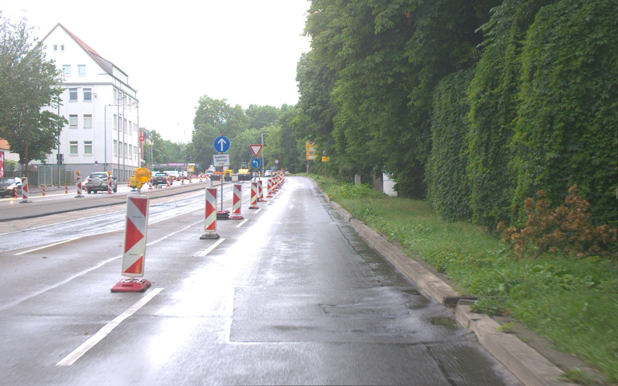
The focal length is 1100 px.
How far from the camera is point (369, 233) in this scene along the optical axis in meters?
28.8

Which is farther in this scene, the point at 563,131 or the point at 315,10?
the point at 315,10

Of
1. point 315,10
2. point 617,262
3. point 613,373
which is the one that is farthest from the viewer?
point 315,10

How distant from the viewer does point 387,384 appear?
8092mm

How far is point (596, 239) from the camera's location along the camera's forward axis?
16.1m

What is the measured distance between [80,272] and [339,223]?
18.2 meters

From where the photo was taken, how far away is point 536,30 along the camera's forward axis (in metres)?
20.8

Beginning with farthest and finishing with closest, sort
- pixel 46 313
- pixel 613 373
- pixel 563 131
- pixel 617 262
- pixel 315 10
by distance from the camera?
pixel 315 10 → pixel 563 131 → pixel 617 262 → pixel 46 313 → pixel 613 373

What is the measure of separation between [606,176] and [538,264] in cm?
306

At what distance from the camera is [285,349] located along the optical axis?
967 cm

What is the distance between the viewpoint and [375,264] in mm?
19098

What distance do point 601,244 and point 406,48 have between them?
16.9 metres

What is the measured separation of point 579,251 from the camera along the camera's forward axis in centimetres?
1726

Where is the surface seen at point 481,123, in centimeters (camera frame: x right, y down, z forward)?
(370, -137, 2335)

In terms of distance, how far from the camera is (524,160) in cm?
2231

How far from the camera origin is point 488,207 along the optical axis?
23193 millimetres

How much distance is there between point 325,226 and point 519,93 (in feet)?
36.9

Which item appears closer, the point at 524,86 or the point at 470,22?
the point at 524,86

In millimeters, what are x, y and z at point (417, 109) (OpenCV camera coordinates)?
(3451, -2460, 34489)

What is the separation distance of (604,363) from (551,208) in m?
8.37

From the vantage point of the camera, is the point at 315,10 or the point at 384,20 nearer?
the point at 384,20

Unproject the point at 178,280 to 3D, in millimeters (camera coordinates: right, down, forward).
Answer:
(-1852, 1306, 15937)

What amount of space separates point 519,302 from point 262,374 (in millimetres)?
3714
